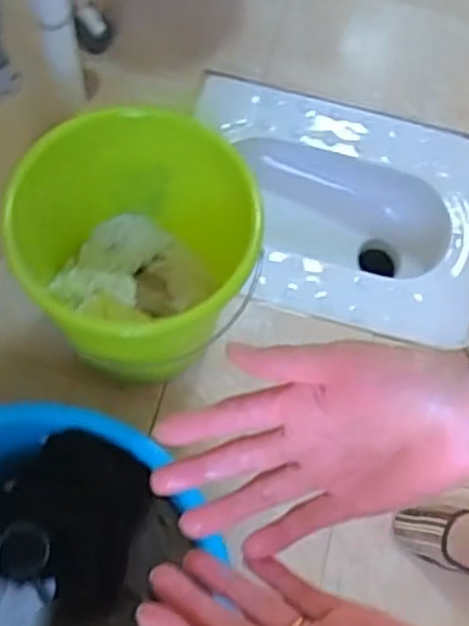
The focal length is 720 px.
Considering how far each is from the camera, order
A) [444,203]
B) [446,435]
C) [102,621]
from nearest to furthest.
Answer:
[446,435] → [102,621] → [444,203]

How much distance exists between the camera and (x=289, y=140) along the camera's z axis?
1.336 metres

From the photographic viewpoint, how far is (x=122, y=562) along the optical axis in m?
0.849

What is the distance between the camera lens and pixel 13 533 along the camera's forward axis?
30.96 inches

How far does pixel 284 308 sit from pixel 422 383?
0.859m

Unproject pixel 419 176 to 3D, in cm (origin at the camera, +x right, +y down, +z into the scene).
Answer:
(33.4, -24.4, 134.1)

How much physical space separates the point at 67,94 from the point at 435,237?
0.728 metres

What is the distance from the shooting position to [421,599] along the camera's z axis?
1.048 meters

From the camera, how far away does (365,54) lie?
62.22 inches

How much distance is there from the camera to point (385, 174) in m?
1.345

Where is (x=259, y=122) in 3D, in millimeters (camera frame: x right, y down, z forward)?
(45, -349, 1362)

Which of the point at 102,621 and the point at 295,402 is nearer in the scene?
the point at 295,402

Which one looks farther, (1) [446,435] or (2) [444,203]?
(2) [444,203]

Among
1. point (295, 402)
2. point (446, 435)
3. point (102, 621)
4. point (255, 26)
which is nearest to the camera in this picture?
point (446, 435)

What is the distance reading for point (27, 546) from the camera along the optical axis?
0.791m

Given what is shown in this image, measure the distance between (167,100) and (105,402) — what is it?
59.0 cm

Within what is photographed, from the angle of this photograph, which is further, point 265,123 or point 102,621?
point 265,123

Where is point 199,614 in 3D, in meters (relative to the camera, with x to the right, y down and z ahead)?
(-0.017, 0.150, 0.350)

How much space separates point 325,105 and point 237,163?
0.454 metres

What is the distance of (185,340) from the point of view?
2.977 feet

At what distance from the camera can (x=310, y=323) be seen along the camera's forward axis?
1190 millimetres

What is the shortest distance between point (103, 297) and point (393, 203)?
0.614m

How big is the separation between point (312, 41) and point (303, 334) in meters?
0.717
